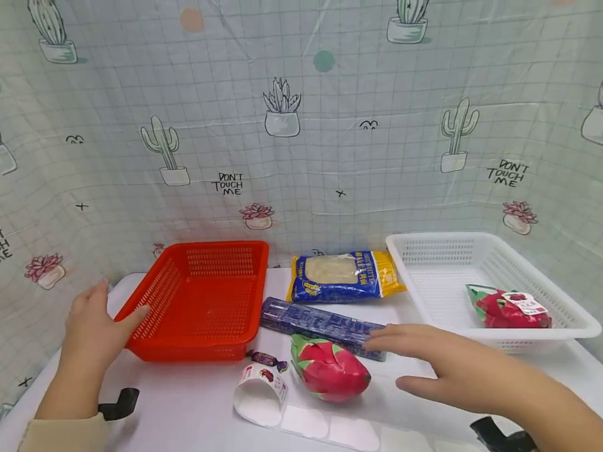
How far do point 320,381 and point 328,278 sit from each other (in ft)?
0.921

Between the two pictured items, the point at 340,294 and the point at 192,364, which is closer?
the point at 192,364

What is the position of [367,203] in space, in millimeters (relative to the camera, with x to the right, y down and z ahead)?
(153, -59, 734)

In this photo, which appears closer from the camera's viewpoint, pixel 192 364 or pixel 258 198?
pixel 192 364

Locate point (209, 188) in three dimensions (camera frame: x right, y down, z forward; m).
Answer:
(-0.208, -0.093, 0.682)

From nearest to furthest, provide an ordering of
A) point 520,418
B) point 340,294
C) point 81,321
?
point 520,418, point 81,321, point 340,294

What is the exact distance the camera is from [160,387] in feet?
1.626

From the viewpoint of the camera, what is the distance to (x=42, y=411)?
0.354 meters

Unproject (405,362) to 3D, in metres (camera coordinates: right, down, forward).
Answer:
(0.185, 0.273, 0.561)

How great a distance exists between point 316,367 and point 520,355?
374 millimetres

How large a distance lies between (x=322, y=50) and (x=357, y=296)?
0.549 meters

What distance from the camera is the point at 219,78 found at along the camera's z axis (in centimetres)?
56.1

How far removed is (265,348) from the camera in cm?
59.5

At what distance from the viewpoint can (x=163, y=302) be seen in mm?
669

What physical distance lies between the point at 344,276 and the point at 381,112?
1.306 ft

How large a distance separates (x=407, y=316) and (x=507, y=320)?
0.572ft

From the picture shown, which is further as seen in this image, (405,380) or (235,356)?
(235,356)

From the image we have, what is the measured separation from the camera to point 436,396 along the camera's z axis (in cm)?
33.4

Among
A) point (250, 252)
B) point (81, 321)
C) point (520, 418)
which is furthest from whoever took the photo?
point (250, 252)

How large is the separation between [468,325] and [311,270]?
1.132 feet

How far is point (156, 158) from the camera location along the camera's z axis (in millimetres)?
631

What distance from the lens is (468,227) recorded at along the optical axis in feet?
2.593

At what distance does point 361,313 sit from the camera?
25.77 inches
